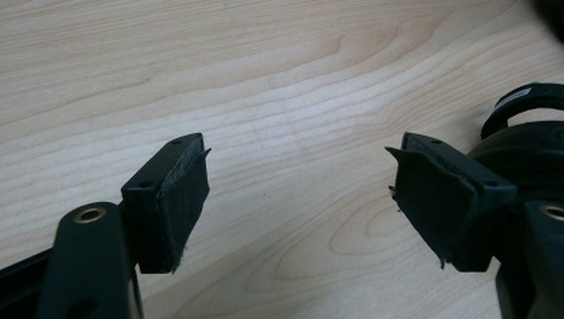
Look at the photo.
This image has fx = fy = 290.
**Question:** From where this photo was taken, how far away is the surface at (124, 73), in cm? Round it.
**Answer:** Depth: 17 centimetres.

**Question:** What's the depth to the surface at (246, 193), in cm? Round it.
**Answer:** 15 centimetres from the camera.

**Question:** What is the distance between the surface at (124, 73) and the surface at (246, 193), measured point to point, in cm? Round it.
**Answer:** Around 10 centimetres.

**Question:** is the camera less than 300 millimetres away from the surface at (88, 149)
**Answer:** yes

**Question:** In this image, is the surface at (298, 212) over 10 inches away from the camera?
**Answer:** no

